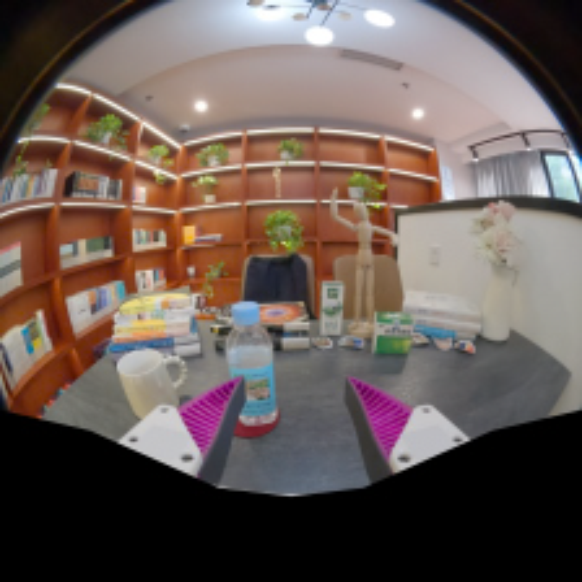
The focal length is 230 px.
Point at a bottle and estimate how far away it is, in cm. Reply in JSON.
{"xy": [250, 349], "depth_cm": 22.9}
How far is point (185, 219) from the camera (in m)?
2.391
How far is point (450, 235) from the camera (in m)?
0.788
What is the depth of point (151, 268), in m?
2.080
